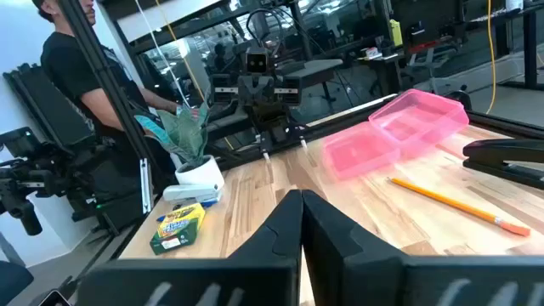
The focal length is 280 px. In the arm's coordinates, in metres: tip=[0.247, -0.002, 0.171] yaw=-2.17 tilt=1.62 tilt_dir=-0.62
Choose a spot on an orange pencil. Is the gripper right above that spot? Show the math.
Orange pencil: pixel (522, 230)
Where the gripper would land: below the picture
Offset right in the picture ≈ 0.197 m
Offset up in the picture ≈ 0.146 m
Picture right, in the arm's axes = (cos(yaw), sin(yaw)) = (cos(-2.17), sin(-2.17)) = (-0.564, -0.826)
Picture up, in the arm's axes = (-sin(yaw), cos(yaw)) = (0.826, -0.564)
Move = offset right × picture right + offset up × picture up = 0.197 × (-0.564, -0.826) + 0.146 × (0.826, -0.564) = (0.009, -0.245) m
Goal = tip + move = (0.247, -0.002) + (0.009, -0.245) = (0.256, -0.247) m
Distance to move = √(0.009² + (-0.245)²) = 0.245 m
Lined up (within 0.02 m)? 0.245 ≥ 0.02, so no
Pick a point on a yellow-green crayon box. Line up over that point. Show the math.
Yellow-green crayon box: pixel (174, 235)
Where the gripper would land: below the picture
Offset right in the picture ≈ -0.249 m
Offset up in the picture ≈ 0.312 m
Picture right, in the arm's axes = (cos(yaw), sin(yaw)) = (cos(-2.17), sin(-2.17)) = (-0.564, -0.826)
Picture up, in the arm's axes = (-sin(yaw), cos(yaw)) = (0.826, -0.564)
Move = offset right × picture right + offset up × picture up = -0.249 × (-0.564, -0.826) + 0.312 × (0.826, -0.564) = (0.398, 0.030) m
Goal = tip + move = (0.247, -0.002) + (0.398, 0.030) = (0.645, 0.028) m
Distance to move = √(0.398² + 0.030²) = 0.399 m
Lined up before moving (within 0.02 m)? 0.399 ≥ 0.02, so no
